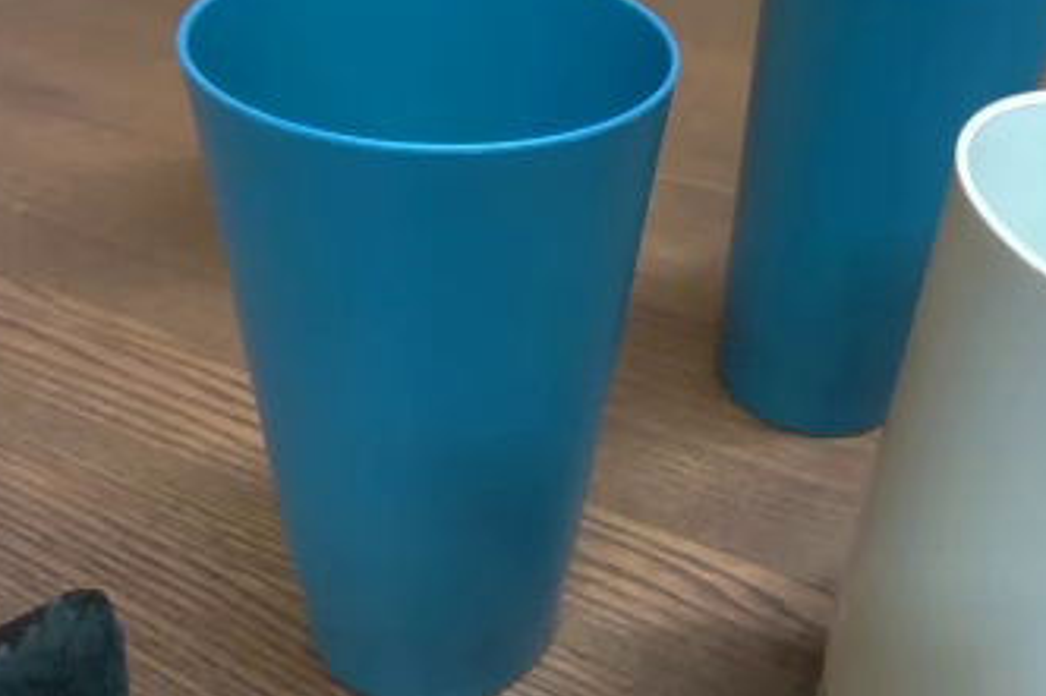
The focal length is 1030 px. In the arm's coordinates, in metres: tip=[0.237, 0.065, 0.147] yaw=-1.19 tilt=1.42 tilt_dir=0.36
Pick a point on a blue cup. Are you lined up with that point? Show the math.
Blue cup: pixel (433, 86)
Where the gripper would land if it went straight down: below the picture
Offset right in the picture ≈ -0.045 m
Offset up in the picture ≈ 0.160 m
Picture right, in the arm's axes = (cos(yaw), sin(yaw)) = (cos(-1.19), sin(-1.19)) = (0.372, -0.928)
Picture up, in the arm's axes = (-sin(yaw), cos(yaw)) = (0.928, 0.372)
Move = offset right * picture right + offset up * picture up = -0.045 * (0.372, -0.928) + 0.160 * (0.928, 0.372) = (0.132, 0.101) m
New position = tip + move = (0.237, 0.065) + (0.132, 0.101) = (0.369, 0.166) m
Distance to move = sqrt(0.132^2 + 0.101^2) = 0.166 m
Lined up (within 0.02 m)? 0.166 >= 0.02, so no
